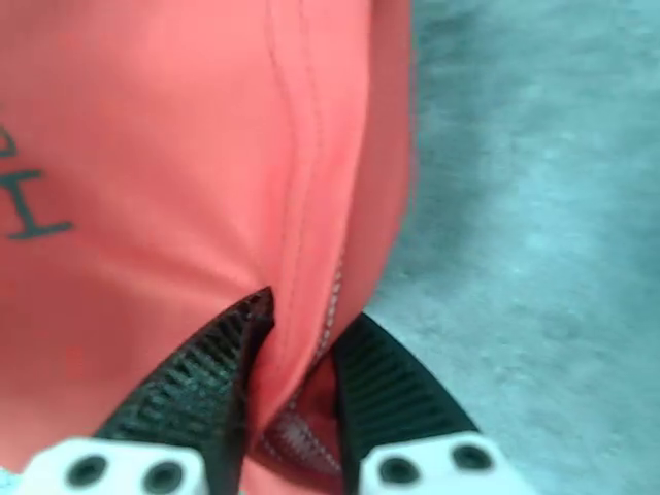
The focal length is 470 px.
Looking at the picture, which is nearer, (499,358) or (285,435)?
(285,435)

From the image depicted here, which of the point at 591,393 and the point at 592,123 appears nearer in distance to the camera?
the point at 592,123

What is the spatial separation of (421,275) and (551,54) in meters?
0.078

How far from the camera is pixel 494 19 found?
5.01 inches

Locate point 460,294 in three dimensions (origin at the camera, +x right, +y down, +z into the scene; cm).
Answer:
(4.8, 1.8, 16.6)

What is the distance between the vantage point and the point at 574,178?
0.477 feet

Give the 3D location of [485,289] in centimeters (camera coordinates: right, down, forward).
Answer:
(5.6, 1.6, 16.5)

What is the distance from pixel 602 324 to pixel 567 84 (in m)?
0.088

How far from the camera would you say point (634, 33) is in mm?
127

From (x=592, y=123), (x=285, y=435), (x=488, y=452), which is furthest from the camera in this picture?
(x=592, y=123)

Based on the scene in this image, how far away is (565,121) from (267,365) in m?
0.110

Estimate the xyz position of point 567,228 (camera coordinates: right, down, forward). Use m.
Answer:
(0.079, -0.005, 0.153)

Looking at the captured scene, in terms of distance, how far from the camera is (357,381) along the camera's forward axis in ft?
0.315

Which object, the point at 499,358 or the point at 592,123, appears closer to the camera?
the point at 592,123

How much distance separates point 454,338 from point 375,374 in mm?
87

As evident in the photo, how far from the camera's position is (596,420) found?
0.621 ft

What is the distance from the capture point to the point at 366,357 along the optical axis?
0.337ft

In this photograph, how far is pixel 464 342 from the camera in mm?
176

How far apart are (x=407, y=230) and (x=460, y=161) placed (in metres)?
0.028

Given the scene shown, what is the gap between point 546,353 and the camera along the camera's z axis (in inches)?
6.91

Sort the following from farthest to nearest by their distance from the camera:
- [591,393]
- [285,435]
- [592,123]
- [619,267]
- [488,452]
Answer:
1. [591,393]
2. [619,267]
3. [592,123]
4. [285,435]
5. [488,452]

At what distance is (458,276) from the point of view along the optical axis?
0.163m

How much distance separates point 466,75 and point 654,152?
2.44 inches
